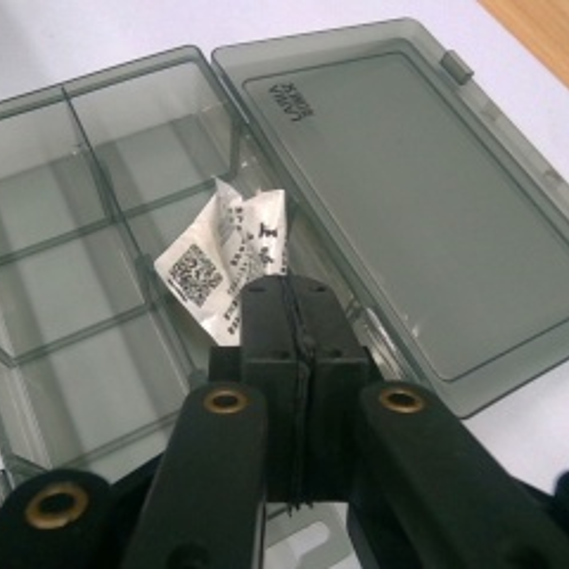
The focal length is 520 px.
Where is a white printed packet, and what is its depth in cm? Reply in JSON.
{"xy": [226, 250], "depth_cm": 21.9}
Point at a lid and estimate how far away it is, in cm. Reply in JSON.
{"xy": [499, 278], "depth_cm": 23.9}
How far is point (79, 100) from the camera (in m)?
0.231
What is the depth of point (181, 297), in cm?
20.1
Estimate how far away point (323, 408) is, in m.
0.079
